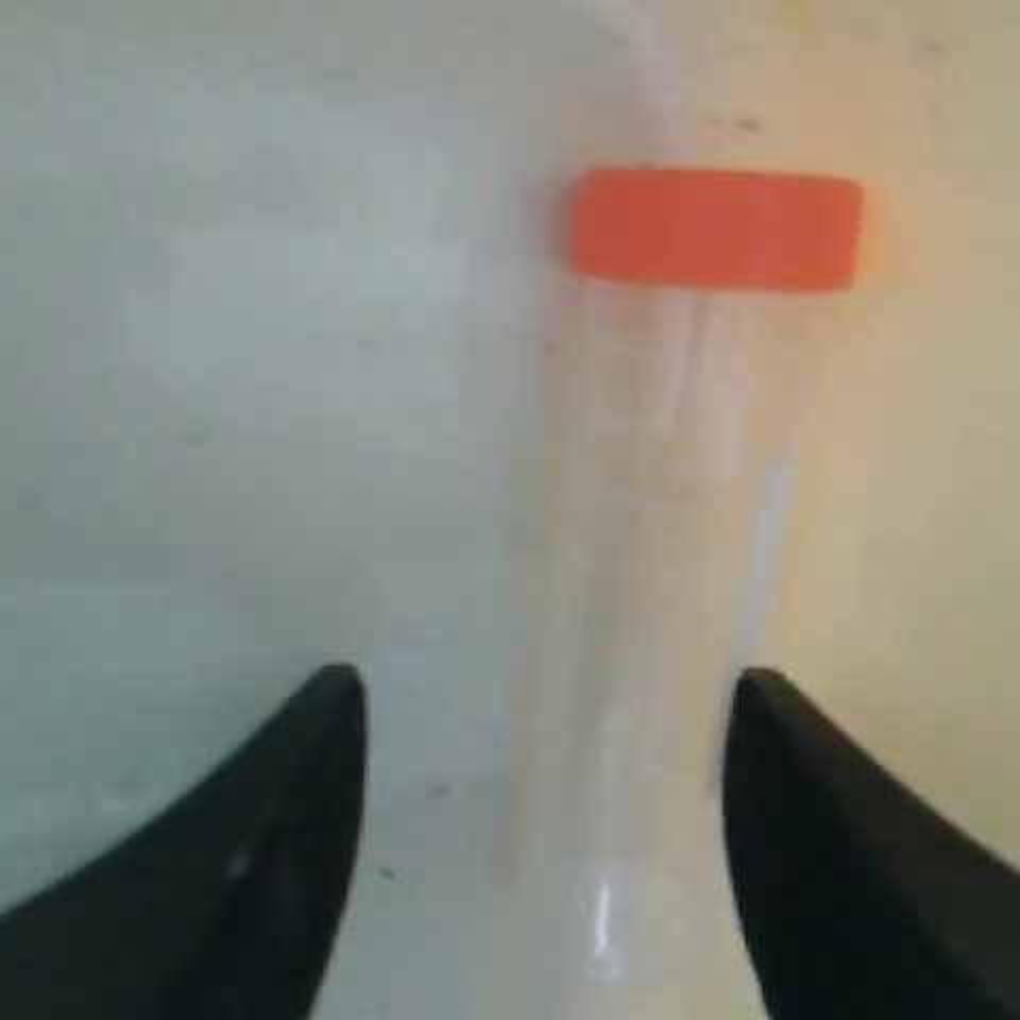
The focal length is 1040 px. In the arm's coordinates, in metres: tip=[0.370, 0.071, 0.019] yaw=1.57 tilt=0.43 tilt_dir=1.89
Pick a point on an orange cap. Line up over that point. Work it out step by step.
Orange cap: pixel (649, 224)
Spot straight below the gripper: (489, 675)
Offset right in the image ≈ 0.012 m
Offset up in the image ≈ 0.058 m
Image right, in the arm's axes = (cos(yaw), sin(yaw)) = (cos(1.57), sin(1.57)) = (0.001, 1.000)
Image up, in the arm's axes = (-sin(yaw), cos(yaw)) = (-1.000, 0.001)
Move = offset right × image right + offset up × image up = 0.012 × (0.001, 1.000) + 0.058 × (-1.000, 0.001) = (-0.058, 0.012) m
Target = tip + move = (0.370, 0.071) + (-0.058, 0.012) = (0.312, 0.083) m
Distance to move = √((-0.058)² + 0.012²) = 0.059 m
Lined up already (within 0.02 m)? 0.059 ≥ 0.02, so no
